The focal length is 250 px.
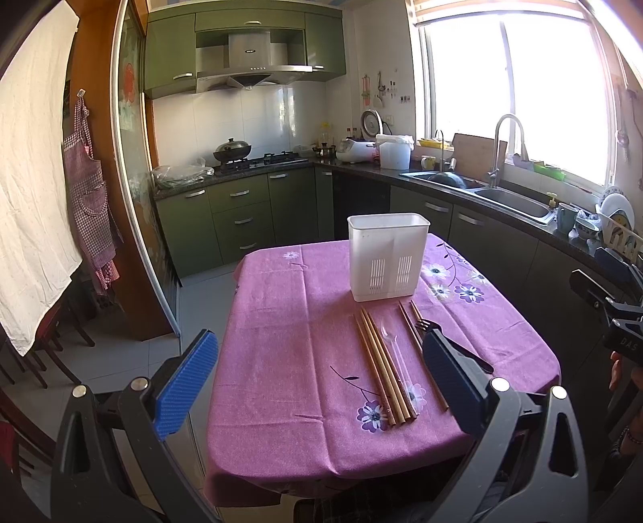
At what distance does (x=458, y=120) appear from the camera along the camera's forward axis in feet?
4.273

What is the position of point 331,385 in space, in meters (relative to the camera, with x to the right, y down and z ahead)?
(0.017, 0.173, 0.324)

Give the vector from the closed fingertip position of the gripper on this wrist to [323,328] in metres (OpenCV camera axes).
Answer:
(0.007, 0.078, 0.296)

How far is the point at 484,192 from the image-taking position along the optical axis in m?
0.977

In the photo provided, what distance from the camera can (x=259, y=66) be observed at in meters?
1.419

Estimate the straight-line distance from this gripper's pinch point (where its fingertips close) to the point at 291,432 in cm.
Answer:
22.3

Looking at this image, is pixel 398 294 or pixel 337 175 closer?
pixel 398 294

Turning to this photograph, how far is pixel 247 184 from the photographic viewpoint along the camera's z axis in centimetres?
174.2

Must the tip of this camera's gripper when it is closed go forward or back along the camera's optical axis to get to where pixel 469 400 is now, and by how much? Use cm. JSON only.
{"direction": "back", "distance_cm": 6.6}

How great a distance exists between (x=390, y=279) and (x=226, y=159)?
180.1 cm

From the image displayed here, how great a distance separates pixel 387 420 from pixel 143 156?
1967mm

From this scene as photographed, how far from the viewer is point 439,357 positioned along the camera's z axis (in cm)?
9.2

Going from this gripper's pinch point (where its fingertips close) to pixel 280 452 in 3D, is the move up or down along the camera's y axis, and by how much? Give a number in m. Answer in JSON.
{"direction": "down", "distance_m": 0.195}

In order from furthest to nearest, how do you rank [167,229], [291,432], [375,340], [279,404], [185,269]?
[185,269] → [167,229] → [375,340] → [279,404] → [291,432]

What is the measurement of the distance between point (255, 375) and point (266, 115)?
2364mm

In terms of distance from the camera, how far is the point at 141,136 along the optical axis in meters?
1.265

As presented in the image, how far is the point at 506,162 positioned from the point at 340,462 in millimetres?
1540

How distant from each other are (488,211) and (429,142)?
0.950 m

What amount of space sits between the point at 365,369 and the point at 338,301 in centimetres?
17.0

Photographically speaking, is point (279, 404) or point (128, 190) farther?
point (128, 190)

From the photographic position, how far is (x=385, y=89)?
5.266 ft

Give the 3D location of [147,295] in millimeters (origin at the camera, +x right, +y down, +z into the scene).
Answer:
(-985, 182, 1160)

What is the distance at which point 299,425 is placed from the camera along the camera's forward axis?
0.878 ft

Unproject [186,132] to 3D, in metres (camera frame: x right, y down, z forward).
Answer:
(-1.187, -1.176, 1.754)

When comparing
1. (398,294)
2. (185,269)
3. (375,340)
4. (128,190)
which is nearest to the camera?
(375,340)

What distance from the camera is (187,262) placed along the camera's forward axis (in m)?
1.774

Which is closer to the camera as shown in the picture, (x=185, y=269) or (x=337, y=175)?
(x=337, y=175)
